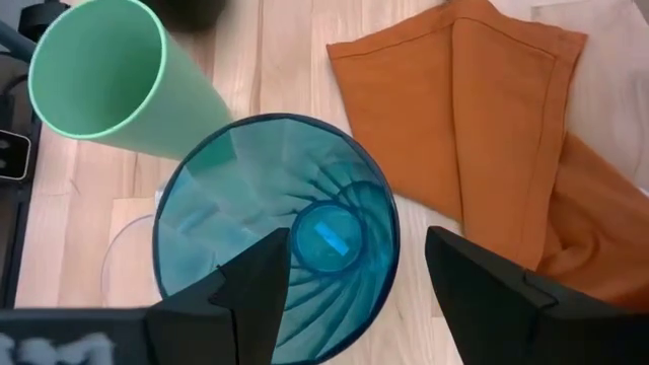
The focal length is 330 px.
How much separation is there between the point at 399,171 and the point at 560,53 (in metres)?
0.16

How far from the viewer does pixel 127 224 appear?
30.1 cm

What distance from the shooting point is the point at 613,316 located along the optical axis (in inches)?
1.72

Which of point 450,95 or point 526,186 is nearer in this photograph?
point 526,186

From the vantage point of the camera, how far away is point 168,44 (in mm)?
180

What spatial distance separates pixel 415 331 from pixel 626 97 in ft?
0.80

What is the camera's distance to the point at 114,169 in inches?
12.29

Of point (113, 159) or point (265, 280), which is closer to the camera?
point (265, 280)

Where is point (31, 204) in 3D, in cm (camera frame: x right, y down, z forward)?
(-29.0, 2.1, 31.9)

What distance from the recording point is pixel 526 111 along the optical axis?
25.0cm

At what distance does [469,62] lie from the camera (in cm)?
26.2

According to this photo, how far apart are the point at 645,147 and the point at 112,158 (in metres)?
0.45

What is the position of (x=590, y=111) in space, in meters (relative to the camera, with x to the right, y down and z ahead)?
(0.207, -0.056, 0.252)

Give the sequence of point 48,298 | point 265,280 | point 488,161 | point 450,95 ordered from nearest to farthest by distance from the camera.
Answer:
point 265,280 → point 488,161 → point 450,95 → point 48,298

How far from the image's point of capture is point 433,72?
27.1cm

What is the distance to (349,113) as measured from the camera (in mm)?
278

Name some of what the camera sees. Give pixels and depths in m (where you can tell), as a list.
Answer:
- green cup (96, 71): 0.213 m
- tumbler (328, 237)

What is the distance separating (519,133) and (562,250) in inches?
3.50
